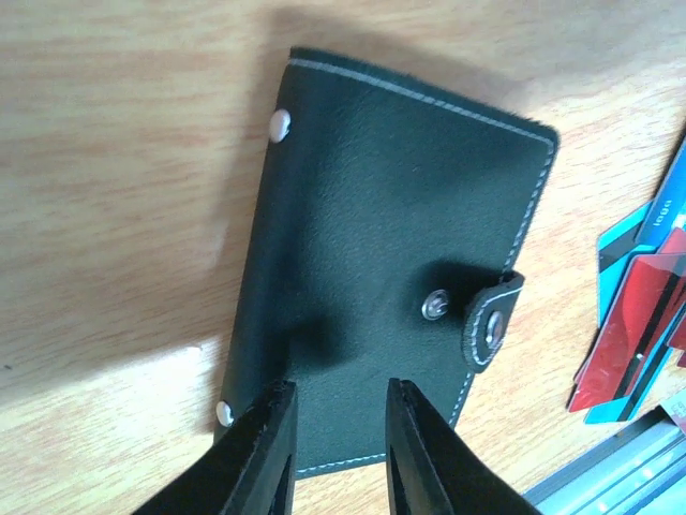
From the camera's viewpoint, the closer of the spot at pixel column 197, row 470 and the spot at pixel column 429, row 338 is the spot at pixel column 197, row 470.
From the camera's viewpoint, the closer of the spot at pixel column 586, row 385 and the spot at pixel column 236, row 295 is the spot at pixel column 236, row 295.
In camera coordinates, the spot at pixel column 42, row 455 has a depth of 100 mm.
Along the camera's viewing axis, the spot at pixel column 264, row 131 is 95 mm out.
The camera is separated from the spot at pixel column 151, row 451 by 113 mm.
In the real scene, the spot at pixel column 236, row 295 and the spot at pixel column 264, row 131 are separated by 41 mm, point to point.
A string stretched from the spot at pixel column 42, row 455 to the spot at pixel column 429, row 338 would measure 102 mm.
